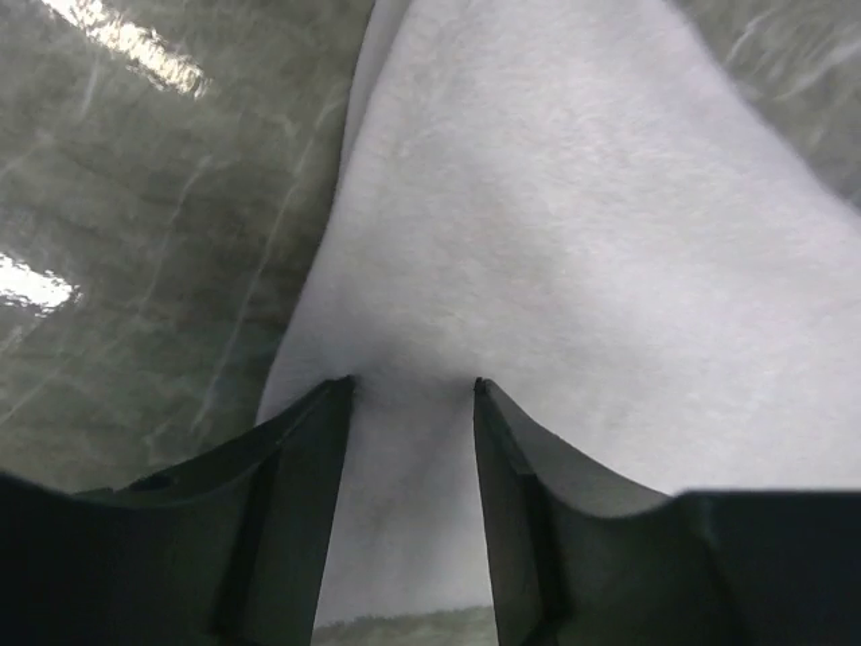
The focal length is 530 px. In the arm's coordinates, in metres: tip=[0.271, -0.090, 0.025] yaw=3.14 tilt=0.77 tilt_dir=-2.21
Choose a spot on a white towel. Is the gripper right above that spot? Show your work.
White towel: at (572, 222)
Where the gripper would land: (390, 375)
Error right in the image ≈ 0.060 m
Error up in the image ≈ 0.043 m
Image right, in the arm's axes = (cos(yaw), sin(yaw)) = (cos(3.14), sin(3.14)) = (-1.000, 0.002)
Image up, in the arm's axes = (-sin(yaw), cos(yaw)) = (-0.002, -1.000)
Move = error right × image right + error up × image up = 0.060 × (-1.000, 0.002) + 0.043 × (-0.002, -1.000) = (-0.060, -0.043) m
New position = tip + move = (0.271, -0.090) + (-0.060, -0.043) = (0.211, -0.133) m
Length of the move = √((-0.060)² + (-0.043)²) = 0.074 m
Lined up (within 0.02 m)? 0.074 ≥ 0.02, so no
